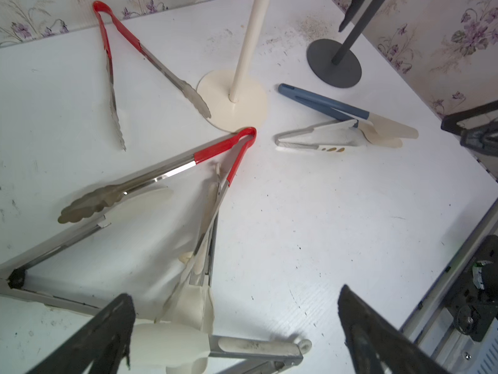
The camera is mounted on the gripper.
Give the two-axis move, ignoring depth, that centers the gripper on the rack bases near (233, 100).
Options: left by 1 cm; down by 4 cm | left by 1 cm; up by 4 cm
left by 1 cm; up by 4 cm

How much more must the gripper move forward for its fingers to be level with the rack bases near (233, 100)?
Options: 8 cm | 17 cm | 35 cm | 74 cm
35 cm

